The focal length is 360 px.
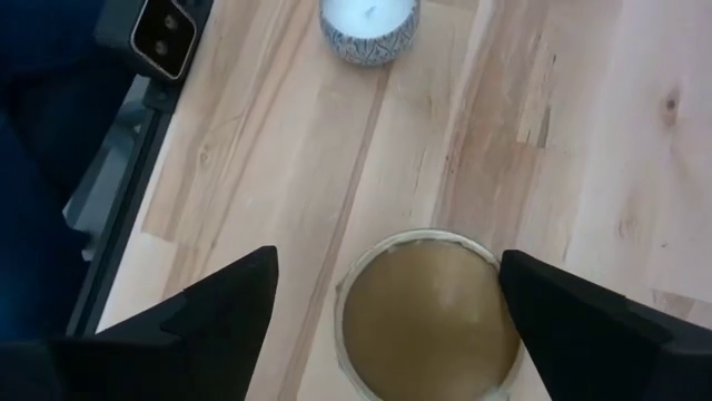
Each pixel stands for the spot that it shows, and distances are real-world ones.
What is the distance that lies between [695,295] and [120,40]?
357 millimetres

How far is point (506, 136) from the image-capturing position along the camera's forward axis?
0.741 ft

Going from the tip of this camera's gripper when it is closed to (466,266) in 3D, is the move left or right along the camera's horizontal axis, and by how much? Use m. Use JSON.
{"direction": "right", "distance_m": 0.024}

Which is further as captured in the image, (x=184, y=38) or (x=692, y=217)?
(x=184, y=38)

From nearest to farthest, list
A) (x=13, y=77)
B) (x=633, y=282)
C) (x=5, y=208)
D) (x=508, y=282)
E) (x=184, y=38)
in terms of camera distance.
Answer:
1. (x=508, y=282)
2. (x=633, y=282)
3. (x=184, y=38)
4. (x=5, y=208)
5. (x=13, y=77)

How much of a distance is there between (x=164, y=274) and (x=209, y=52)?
6.21 inches

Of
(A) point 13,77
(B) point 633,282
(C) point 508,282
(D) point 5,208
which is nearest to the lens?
(C) point 508,282

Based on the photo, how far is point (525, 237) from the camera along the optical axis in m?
0.217

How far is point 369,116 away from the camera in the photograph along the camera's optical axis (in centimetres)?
23.7

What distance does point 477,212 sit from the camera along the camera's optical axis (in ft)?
0.728

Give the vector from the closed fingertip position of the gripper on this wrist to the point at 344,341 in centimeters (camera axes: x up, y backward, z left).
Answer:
(-2.6, -0.6, 1.5)

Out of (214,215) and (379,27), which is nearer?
(379,27)

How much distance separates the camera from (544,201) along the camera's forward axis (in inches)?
8.60

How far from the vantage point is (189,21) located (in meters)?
0.239

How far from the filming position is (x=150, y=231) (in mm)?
244

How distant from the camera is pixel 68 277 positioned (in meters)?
0.518

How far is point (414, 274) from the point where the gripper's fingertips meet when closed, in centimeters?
1.1

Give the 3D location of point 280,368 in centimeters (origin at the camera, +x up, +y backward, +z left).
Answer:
(-10.2, -22.4, 4.8)

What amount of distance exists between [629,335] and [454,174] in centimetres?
17.0

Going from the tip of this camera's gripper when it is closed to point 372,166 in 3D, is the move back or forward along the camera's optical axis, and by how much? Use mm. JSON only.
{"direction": "forward", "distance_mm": 124}

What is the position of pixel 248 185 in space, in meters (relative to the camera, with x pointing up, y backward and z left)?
(0.013, -0.240, 0.073)

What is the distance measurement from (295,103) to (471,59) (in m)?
0.120

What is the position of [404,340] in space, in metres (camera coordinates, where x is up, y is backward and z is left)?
(-0.043, -0.114, -0.015)

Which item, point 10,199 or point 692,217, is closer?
point 692,217

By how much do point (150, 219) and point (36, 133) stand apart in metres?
0.494

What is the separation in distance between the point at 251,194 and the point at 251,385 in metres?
0.121

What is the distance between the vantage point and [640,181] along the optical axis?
0.214 metres
